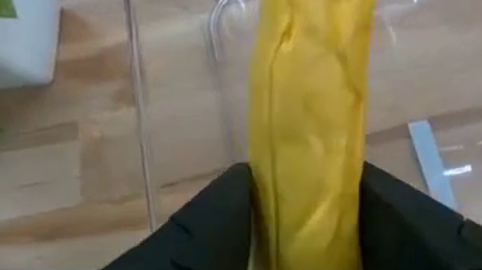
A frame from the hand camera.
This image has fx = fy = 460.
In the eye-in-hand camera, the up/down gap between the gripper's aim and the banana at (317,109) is 0.023 meters up.
